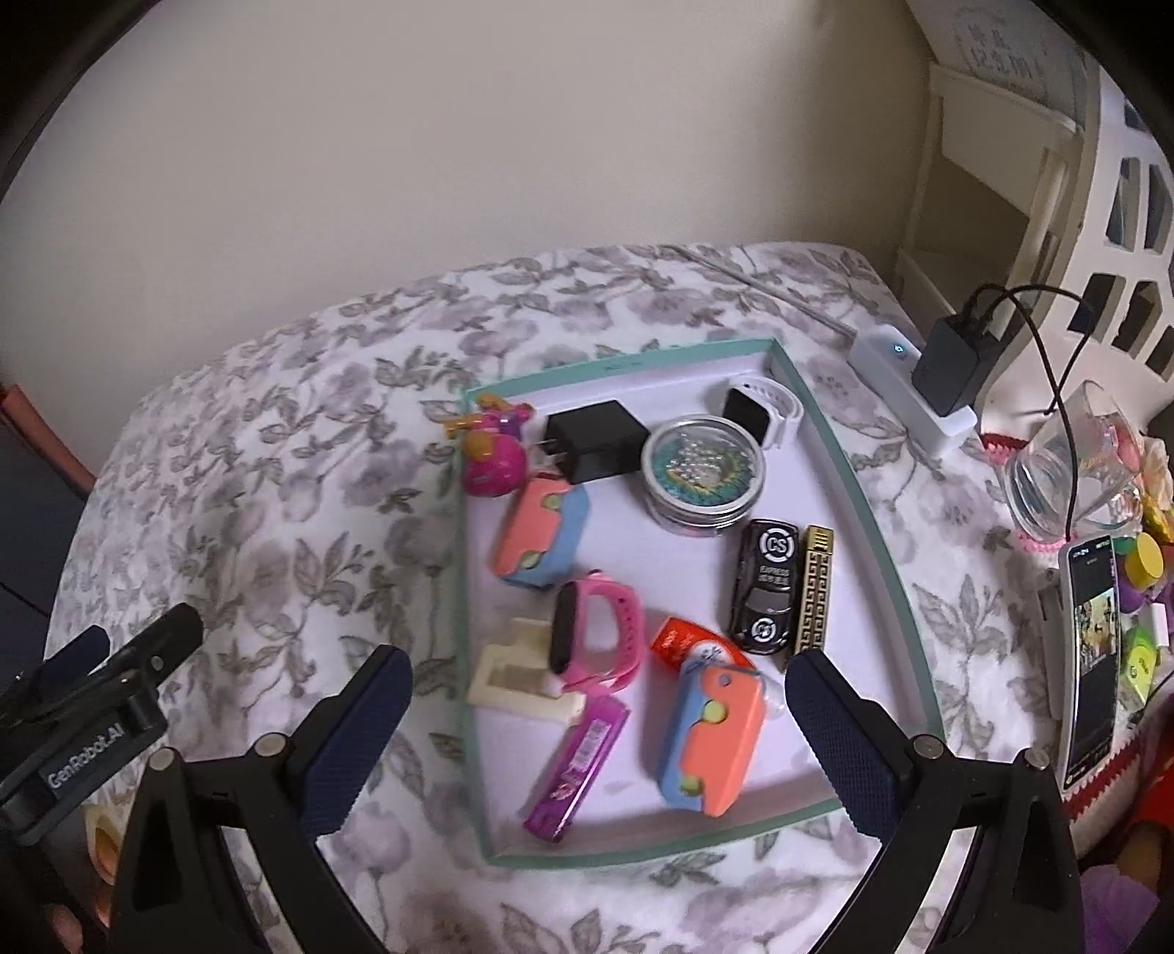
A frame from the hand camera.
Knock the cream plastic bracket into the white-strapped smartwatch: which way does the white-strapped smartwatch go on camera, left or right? right
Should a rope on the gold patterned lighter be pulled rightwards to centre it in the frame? no
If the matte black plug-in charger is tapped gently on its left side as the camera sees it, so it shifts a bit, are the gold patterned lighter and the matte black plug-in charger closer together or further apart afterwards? closer together
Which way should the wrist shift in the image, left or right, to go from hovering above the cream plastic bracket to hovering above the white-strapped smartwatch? right
